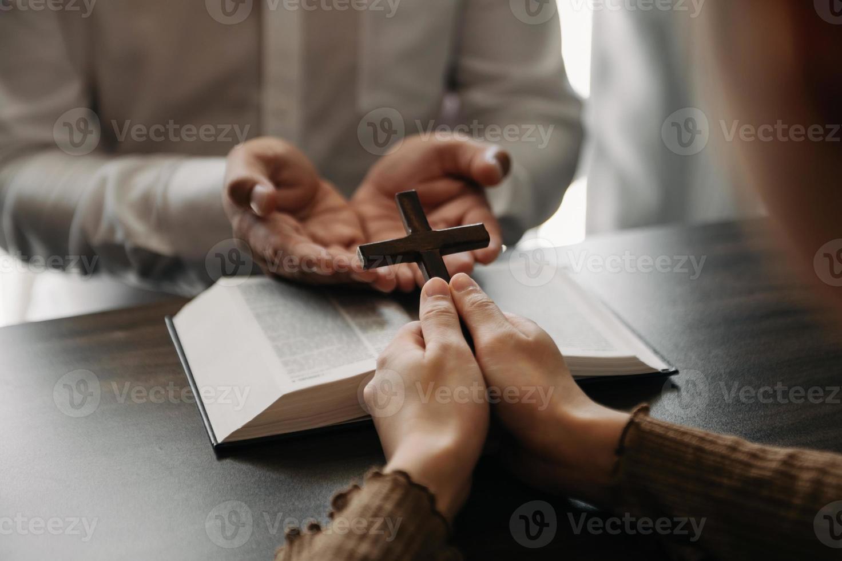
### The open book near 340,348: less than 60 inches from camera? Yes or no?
yes

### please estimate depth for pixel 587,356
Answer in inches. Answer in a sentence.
Relative to the camera, pixel 587,356 sits at a depth of 26.4 inches.

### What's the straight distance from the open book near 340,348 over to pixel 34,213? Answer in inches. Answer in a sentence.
The actual distance between the open book near 340,348 and pixel 34,213 is close to 17.3 inches.

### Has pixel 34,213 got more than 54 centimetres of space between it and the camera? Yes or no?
yes

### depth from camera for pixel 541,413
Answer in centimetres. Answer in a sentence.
From the viewpoint of this photo, pixel 541,413 is 60.8 centimetres away.

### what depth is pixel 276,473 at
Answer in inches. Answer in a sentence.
Pixel 276,473 has a depth from the camera of 24.3 inches.

